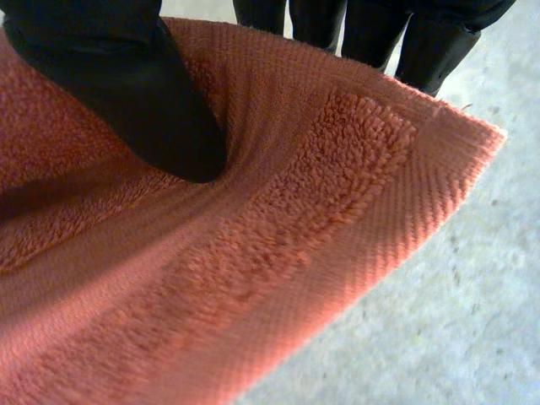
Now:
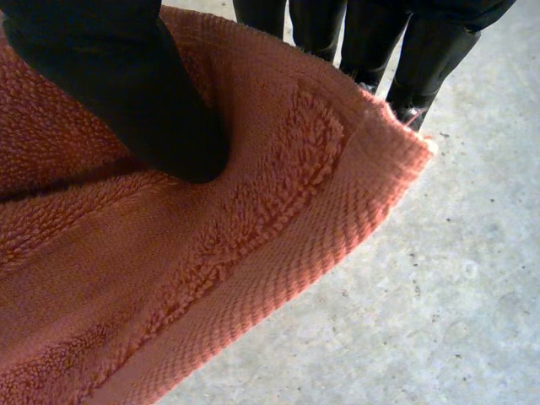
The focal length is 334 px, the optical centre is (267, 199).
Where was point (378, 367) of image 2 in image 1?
[410, 358]
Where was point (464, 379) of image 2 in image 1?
[505, 376]
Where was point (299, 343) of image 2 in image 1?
[326, 328]
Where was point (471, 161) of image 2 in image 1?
[522, 140]
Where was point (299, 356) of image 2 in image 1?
[325, 341]
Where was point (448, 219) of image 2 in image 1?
[494, 202]
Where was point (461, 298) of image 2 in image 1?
[505, 289]
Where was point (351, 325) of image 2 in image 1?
[383, 311]
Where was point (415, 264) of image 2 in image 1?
[455, 249]
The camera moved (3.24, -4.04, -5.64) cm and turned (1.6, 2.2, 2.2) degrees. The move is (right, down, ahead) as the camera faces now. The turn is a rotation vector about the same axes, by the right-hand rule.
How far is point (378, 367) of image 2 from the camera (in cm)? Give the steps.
Same point in image 1: (410, 358)
Lens distortion: small
Without the rotation = (410, 358) rotated by (-1.6, -2.2, -2.2) degrees = (403, 362)
Parallax in x = 403 − 378 = 25 px
Pixels from centre = 403 − 267 = 136 px
Depth = (focal length × move right − pixels from centre × move ahead) / parallax = (334 × 3.24 − 136 × (-5.64)) / 25 = (1082.16 − (-767.04)) / 25 = 1849.2 / 25 = 74.0 cm
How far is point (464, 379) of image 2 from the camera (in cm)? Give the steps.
Same point in image 1: (505, 376)
Lens distortion: small
Without the rotation = (505, 376) rotated by (-1.6, -2.2, -2.2) degrees = (496, 374)
Parallax in x = 496 − 464 = 32 px
Pixels from centre = 496 − 267 = 229 px
Depth = (focal length × move right − pixels from centre × move ahead) / parallax = (334 × 3.24 − 229 × (-5.64)) / 32 = (1082.16 − (-1291.56)) / 32 = 2373.72 / 32 = 74.2 cm
